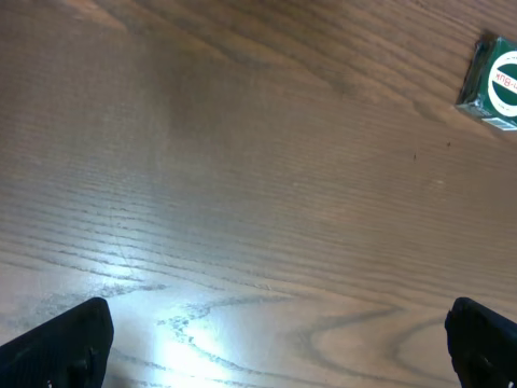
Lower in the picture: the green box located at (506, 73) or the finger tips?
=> The finger tips
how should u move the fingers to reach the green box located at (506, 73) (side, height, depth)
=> Right: 20.4 centimeters; up: 3.4 centimeters; forward: 25.2 centimeters
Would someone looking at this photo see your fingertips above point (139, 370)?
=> Yes
